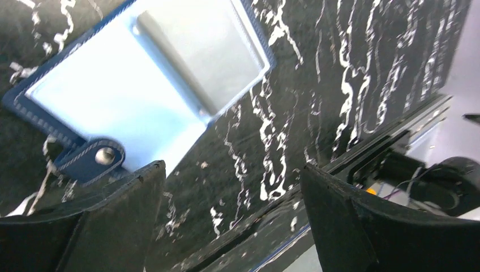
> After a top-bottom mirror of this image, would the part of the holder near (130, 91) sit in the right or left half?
left
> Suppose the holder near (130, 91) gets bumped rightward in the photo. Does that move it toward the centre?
yes
